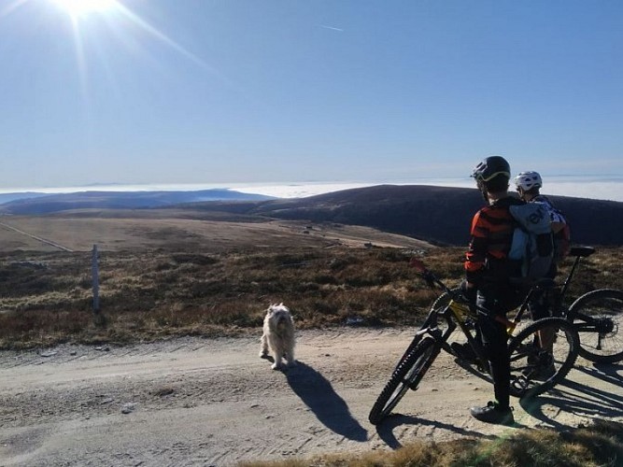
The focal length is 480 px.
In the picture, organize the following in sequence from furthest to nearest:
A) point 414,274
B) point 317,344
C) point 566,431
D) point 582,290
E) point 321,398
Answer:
point 414,274, point 582,290, point 317,344, point 321,398, point 566,431

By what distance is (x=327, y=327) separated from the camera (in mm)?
11102

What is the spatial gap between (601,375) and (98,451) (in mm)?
7127

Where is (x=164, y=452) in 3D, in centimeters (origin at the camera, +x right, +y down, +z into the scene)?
(-173, 259, 567)

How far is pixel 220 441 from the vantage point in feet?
19.3

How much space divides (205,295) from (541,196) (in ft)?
39.1

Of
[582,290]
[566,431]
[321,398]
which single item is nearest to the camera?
[566,431]

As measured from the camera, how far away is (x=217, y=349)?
31.6 ft

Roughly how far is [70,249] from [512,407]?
2177 inches

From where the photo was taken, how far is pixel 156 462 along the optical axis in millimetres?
5469

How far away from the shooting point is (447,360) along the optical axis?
8199 millimetres

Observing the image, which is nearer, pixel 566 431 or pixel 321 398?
pixel 566 431

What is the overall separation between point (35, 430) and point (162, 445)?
6.17 feet

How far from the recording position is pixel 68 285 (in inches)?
817

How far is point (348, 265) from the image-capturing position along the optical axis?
65.3ft

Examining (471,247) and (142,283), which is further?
(142,283)

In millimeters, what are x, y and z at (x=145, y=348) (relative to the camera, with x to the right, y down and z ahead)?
(-3402, 2363, 9837)

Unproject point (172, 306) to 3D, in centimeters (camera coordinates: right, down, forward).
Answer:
(-406, 214, 1402)

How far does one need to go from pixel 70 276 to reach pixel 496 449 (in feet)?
73.0

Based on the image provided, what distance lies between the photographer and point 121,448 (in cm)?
580

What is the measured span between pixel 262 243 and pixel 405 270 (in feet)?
168

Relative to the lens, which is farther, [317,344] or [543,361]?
[317,344]

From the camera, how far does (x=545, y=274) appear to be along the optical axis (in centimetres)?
614
